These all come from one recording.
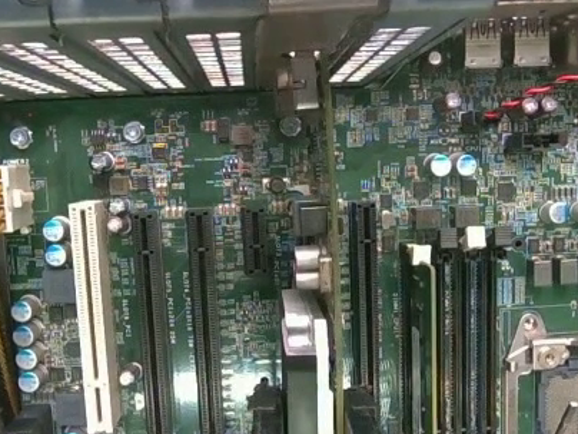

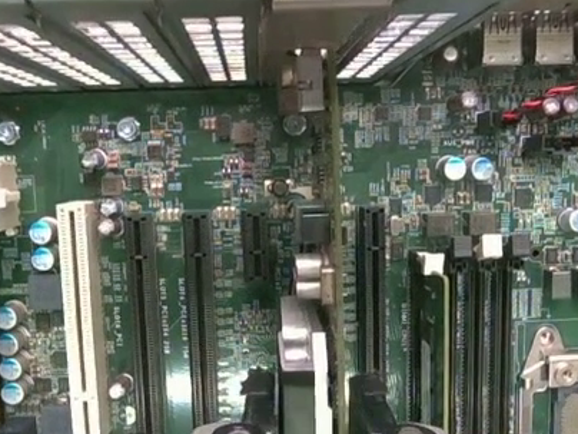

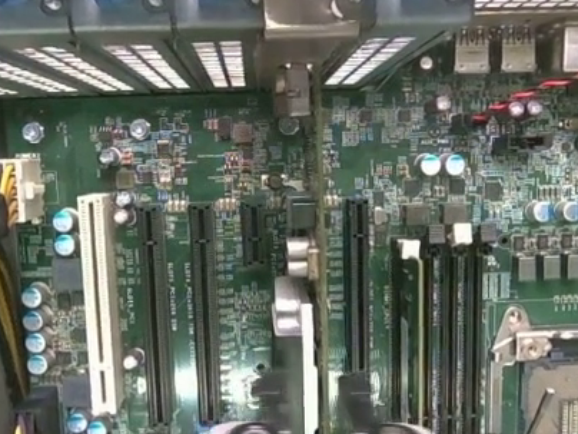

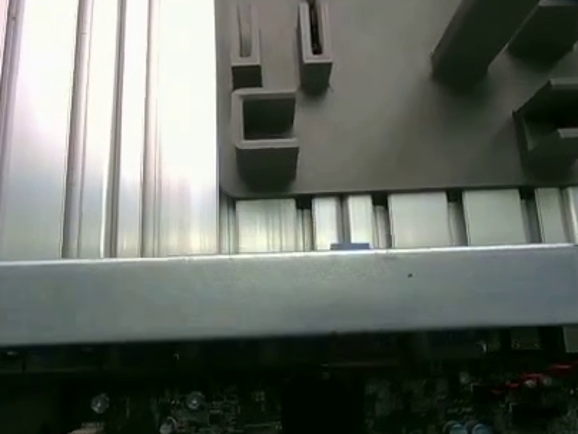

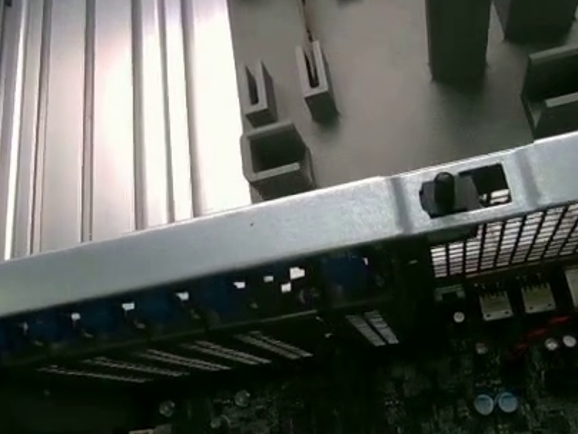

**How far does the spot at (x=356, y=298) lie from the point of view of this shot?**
17.5 cm.

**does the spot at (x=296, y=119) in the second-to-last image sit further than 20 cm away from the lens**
Yes.

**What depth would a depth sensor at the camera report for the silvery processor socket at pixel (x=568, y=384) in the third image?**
24.3 cm.

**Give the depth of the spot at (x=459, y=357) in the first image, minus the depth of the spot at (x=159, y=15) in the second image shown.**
12.5 cm.

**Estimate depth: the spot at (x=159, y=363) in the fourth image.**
15.1 cm.

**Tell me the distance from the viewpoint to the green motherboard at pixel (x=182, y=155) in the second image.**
20.1 cm.

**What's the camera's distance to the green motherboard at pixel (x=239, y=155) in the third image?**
22.7 cm.

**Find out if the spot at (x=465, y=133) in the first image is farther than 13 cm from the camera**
Yes.

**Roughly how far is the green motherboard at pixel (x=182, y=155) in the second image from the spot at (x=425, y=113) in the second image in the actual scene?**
8.9 cm.

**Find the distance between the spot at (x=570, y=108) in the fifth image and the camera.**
27.3 cm.

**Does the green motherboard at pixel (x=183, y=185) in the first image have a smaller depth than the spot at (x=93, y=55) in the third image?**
No.

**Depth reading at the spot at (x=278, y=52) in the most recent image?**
37.4 cm.

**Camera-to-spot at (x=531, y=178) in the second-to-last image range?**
30.3 cm.

